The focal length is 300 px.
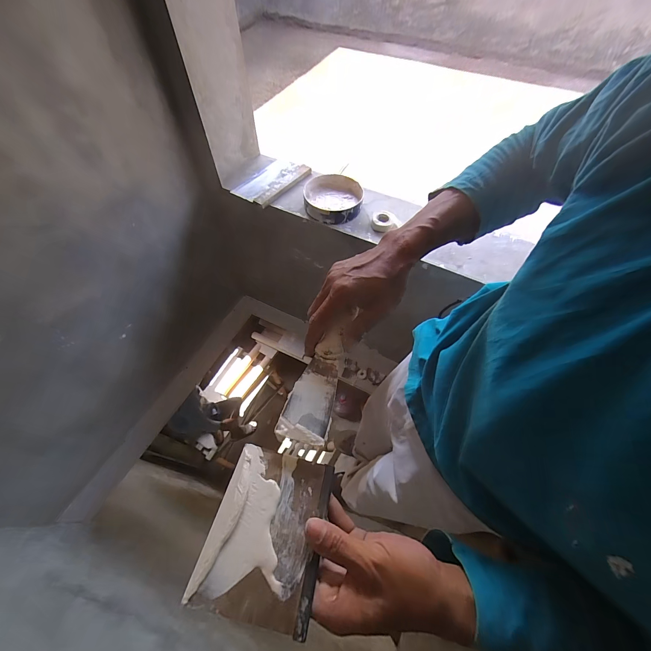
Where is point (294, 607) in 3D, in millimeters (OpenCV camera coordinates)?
(-22, 204, 216)

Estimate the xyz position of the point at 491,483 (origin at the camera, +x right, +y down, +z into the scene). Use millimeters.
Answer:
(161, 153, 290)

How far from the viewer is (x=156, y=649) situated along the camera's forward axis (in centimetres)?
62.5

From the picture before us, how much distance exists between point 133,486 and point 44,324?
148.2cm

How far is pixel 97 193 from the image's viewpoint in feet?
1.944

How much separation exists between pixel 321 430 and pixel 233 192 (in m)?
0.736

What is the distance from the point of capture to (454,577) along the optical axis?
24.7 cm

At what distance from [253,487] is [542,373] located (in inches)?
9.86

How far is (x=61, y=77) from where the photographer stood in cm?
47.4

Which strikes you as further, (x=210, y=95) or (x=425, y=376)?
(x=210, y=95)

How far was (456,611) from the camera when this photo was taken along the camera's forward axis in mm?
219

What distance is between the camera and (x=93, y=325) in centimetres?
74.0

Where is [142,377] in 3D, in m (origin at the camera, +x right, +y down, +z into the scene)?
(-0.624, 0.177, 1.020)

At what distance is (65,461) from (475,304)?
107.1 centimetres

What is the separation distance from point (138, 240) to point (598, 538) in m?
0.910

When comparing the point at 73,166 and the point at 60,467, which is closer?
the point at 73,166

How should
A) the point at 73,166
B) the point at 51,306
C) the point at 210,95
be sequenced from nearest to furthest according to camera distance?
1. the point at 73,166
2. the point at 51,306
3. the point at 210,95

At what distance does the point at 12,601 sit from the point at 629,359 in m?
0.946

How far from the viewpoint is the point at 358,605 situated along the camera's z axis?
0.213 metres

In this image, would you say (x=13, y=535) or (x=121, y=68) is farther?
(x=13, y=535)

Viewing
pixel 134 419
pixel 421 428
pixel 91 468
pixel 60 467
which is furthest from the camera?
pixel 134 419

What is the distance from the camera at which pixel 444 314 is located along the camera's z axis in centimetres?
56.6

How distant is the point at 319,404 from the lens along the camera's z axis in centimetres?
29.8
